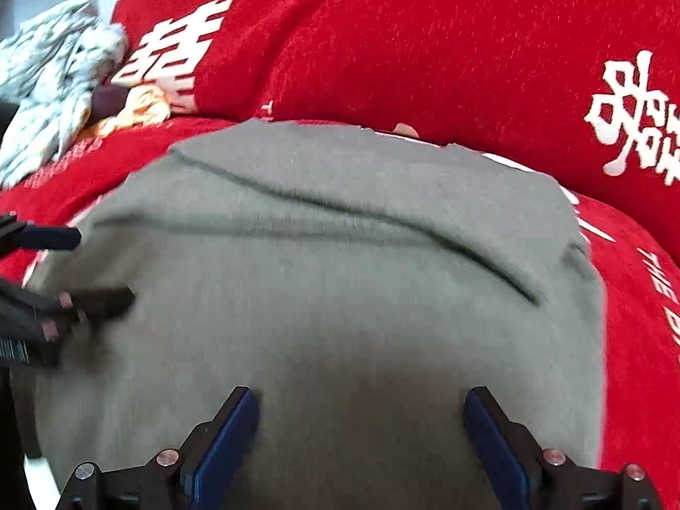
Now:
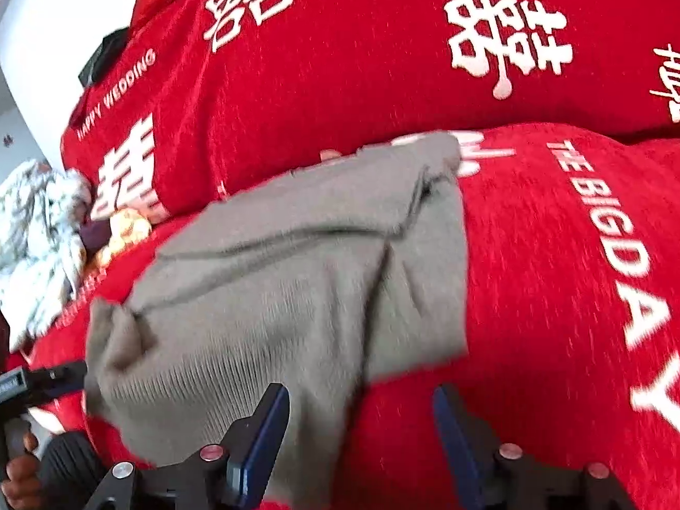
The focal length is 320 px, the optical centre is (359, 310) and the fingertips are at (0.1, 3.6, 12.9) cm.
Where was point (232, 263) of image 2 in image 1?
[289, 213]
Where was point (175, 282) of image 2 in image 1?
[188, 197]
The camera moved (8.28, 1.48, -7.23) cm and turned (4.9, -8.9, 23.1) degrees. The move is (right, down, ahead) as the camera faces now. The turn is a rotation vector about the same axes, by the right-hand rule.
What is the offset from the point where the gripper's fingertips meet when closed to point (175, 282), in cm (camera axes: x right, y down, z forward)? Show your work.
Match in image 1: (188, 197)
Lens distortion: too large to triangulate
Depth ≈ 29.2 cm
Right of the camera ≈ -19.1 cm
Down from the camera ≈ -2.9 cm
Offset = (right, down, depth) − fingertips = (-19.1, -2.9, 29.2) − (0.1, 3.6, 12.9) = (-19.2, -6.5, 16.3) cm
Would the fingertips close on that exact spot? no
